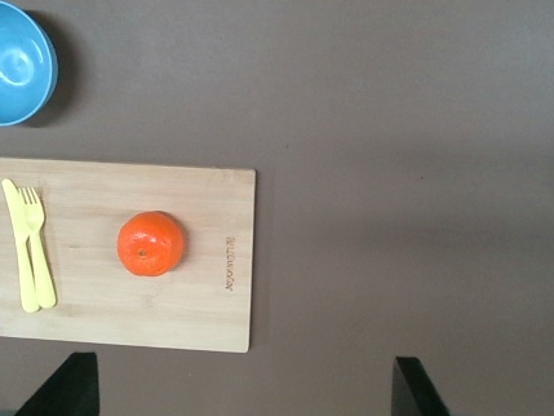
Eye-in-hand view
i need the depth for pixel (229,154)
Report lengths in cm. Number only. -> 60.3
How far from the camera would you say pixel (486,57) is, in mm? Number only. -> 570
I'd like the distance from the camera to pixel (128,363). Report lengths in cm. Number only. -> 67.0
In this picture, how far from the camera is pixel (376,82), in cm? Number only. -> 58.0
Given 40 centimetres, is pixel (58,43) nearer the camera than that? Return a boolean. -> False
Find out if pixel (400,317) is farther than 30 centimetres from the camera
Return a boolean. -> True
